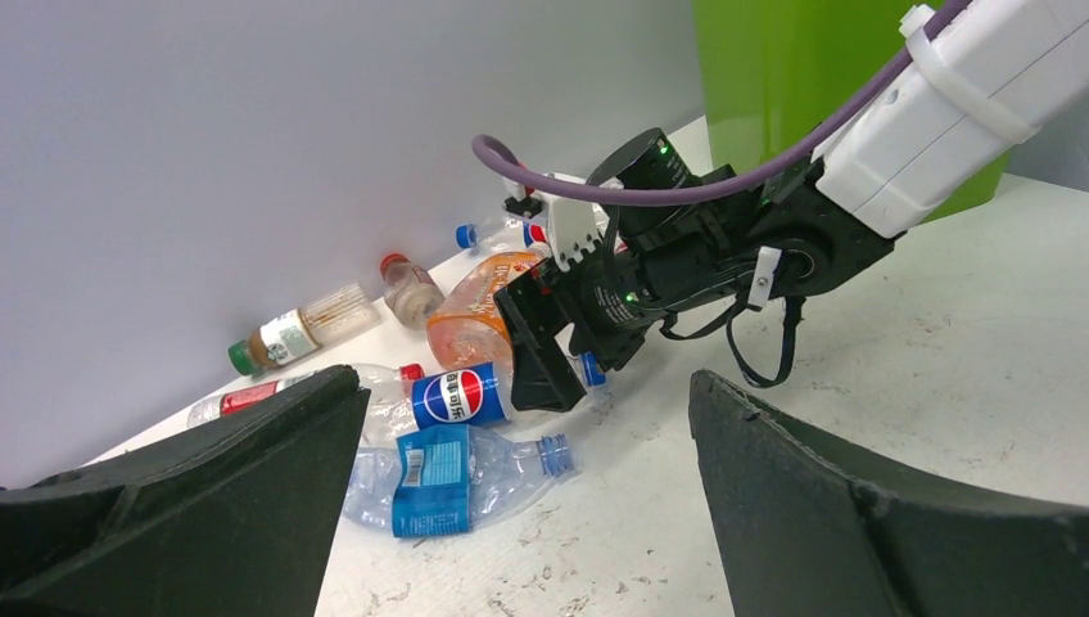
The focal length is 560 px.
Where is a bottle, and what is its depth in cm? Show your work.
Position in the image: (334, 318)
Opposite edges: (231, 363), (370, 302)
Size in the image = sqrt((370 - 231)^2 + (363 - 302)^2) = 152 px
Actual size: about 17.0 cm
Distance = focal length * actual size / size in the image = 560 * 17.0 / 152 = 62.6 cm
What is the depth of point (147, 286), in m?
0.587
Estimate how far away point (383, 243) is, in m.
0.705
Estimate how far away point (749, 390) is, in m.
0.477
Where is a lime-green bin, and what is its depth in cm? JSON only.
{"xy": [791, 52], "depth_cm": 44.8}
